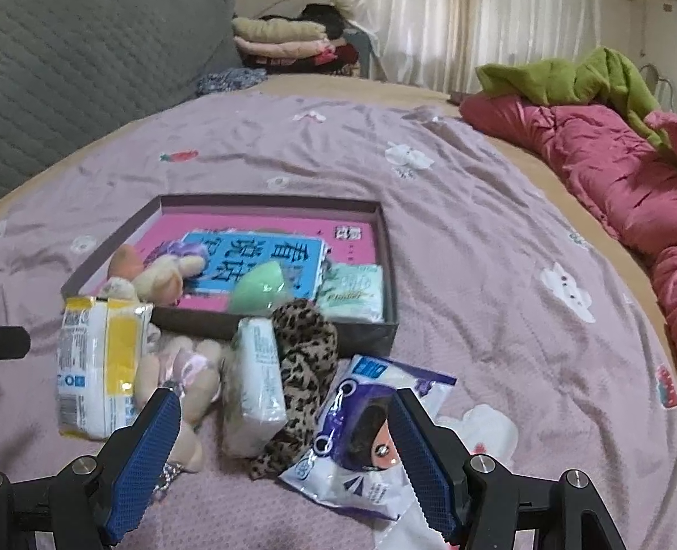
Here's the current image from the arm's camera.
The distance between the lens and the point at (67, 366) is 0.187 metres.
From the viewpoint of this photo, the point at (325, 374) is 0.215 metres away.
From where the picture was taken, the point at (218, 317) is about 0.248 metres away.
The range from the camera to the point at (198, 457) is 0.186 metres.
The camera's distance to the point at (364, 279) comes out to 0.290 metres.
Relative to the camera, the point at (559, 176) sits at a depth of 0.751 metres.
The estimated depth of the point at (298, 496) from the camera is 0.180 metres.
